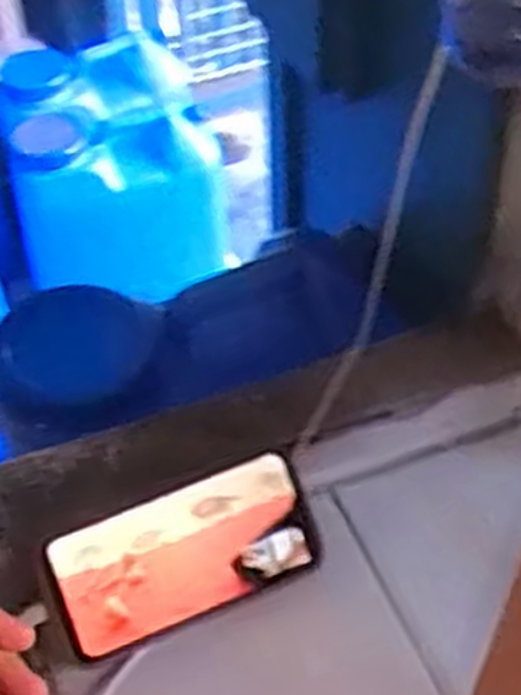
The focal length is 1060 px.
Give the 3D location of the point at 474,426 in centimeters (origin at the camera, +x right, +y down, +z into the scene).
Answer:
(13.7, 5.0, 70.2)

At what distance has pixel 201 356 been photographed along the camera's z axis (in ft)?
2.32

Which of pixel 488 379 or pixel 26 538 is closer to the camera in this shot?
pixel 26 538

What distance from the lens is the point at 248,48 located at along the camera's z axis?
76.43 inches

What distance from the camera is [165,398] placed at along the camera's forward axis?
0.70m

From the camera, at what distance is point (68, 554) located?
602 mm

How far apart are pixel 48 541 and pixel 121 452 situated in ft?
0.24

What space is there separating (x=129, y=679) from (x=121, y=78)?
3.935 feet

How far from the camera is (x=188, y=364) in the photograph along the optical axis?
70.6 centimetres

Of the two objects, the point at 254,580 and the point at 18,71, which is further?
the point at 18,71

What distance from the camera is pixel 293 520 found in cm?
63.4

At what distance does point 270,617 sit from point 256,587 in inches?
0.73

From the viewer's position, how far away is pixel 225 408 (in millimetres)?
668

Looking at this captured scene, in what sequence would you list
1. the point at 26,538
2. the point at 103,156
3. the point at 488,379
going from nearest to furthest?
the point at 26,538
the point at 488,379
the point at 103,156

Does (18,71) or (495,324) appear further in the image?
(18,71)

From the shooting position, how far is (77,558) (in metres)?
0.60

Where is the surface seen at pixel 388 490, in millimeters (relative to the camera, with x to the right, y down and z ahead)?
(81, 90, 690)

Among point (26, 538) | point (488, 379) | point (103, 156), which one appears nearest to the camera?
point (26, 538)

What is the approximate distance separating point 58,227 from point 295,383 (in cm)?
100.7

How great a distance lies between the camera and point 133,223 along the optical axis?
1636 mm

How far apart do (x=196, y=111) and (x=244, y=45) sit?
44.3 centimetres

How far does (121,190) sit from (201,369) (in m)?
0.90

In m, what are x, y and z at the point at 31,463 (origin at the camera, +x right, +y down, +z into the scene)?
(-0.139, 0.070, 0.642)
